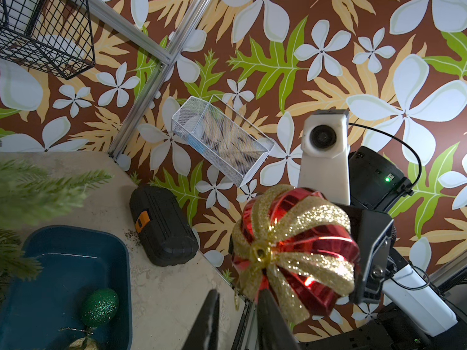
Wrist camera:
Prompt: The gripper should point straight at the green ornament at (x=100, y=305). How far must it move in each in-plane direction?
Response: Jog 238 millimeters left and 249 millimeters down.

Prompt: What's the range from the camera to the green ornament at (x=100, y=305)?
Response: Roughly 358 millimeters from the viewpoint.

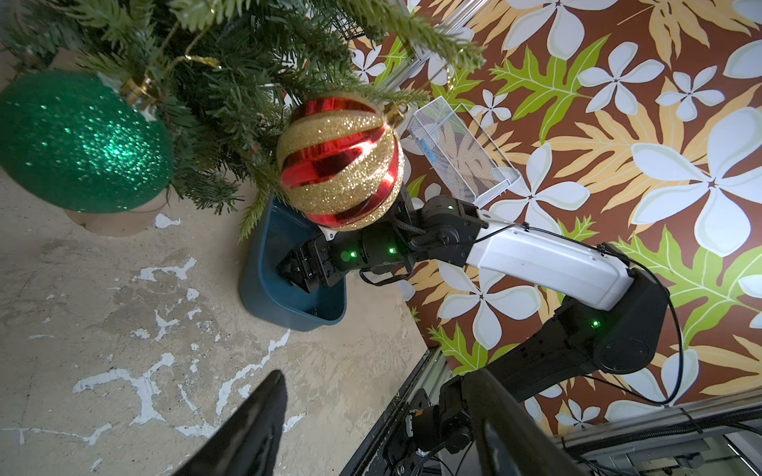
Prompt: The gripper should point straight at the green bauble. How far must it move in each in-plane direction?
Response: Jog 116 millimeters left and 69 millimeters up.

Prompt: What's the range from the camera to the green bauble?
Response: Roughly 104 millimeters from the viewpoint.

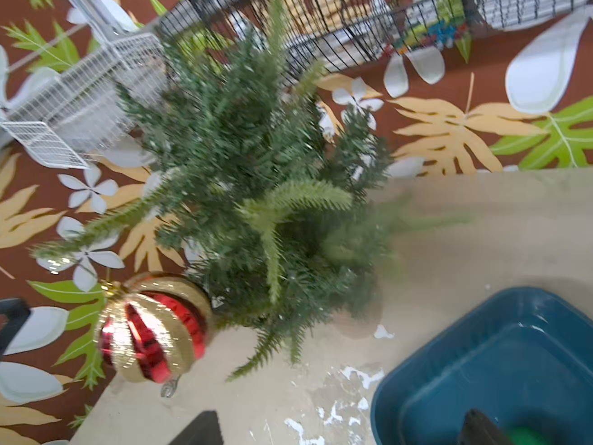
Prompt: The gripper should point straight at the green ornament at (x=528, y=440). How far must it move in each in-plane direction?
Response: Jog 175 millimeters right and 182 millimeters down.

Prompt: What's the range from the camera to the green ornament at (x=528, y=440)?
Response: Roughly 283 millimeters from the viewpoint.

